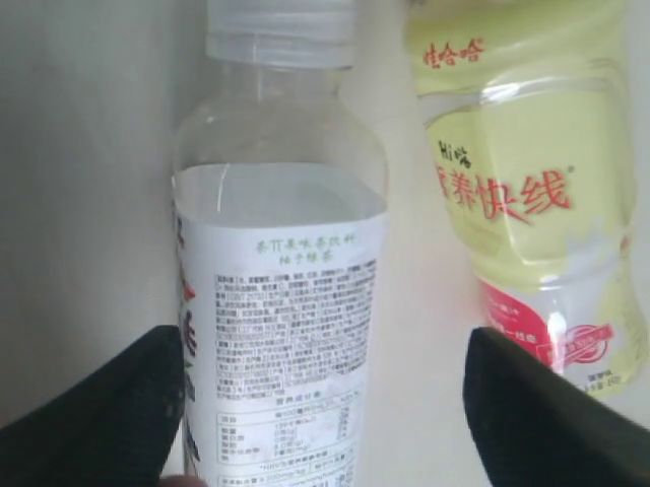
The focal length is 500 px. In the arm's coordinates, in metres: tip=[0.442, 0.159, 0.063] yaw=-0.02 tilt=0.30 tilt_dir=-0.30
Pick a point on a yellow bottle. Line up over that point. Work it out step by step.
Yellow bottle: at (528, 203)
Going straight down, the gripper lands at: (300, 310)
Offset right in the image ≈ 0.077 m
Offset up in the image ≈ 0.021 m
Image right, in the arm's axes = (cos(yaw), sin(yaw)) = (cos(-0.02), sin(-0.02)) = (1.000, -0.020)
Image up, in the arm's axes = (-sin(yaw), cos(yaw)) = (0.020, 1.000)
Move = offset right * image right + offset up * image up = 0.077 * (1.000, -0.020) + 0.021 * (0.020, 1.000) = (0.077, 0.019) m
Goal = tip + move = (0.442, 0.159) + (0.077, 0.019) = (0.519, 0.178) m
Distance to move = sqrt(0.077^2 + 0.019^2) = 0.079 m
Lined up already (within 0.02 m)? 0.079 >= 0.02, so no
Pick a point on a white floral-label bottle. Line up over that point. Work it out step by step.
White floral-label bottle: at (279, 305)
Going straight down, the gripper lands at: (300, 310)
Offset right in the image ≈ -0.005 m
Offset up in the image ≈ 0.002 m
Image right, in the arm's axes = (cos(yaw), sin(yaw)) = (cos(-0.02), sin(-0.02)) = (1.000, -0.020)
Image up, in the arm's axes = (-sin(yaw), cos(yaw)) = (0.020, 1.000)
Move = offset right * image right + offset up * image up = -0.005 * (1.000, -0.020) + 0.002 * (0.020, 1.000) = (-0.005, 0.002) m
Goal = tip + move = (0.442, 0.159) + (-0.005, 0.002) = (0.437, 0.161) m
Distance to move = sqrt((-0.005)^2 + 0.002^2) = 0.005 m
Lined up already (within 0.02 m)? 0.005 < 0.02, so yes
